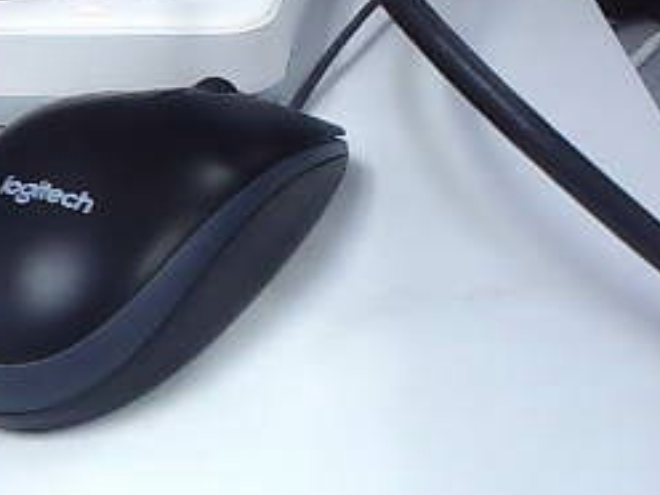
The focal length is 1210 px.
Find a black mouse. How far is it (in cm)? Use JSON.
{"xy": [110, 230], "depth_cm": 21.6}
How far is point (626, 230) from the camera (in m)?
0.221
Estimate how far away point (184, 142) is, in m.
0.235
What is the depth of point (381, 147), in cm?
29.6
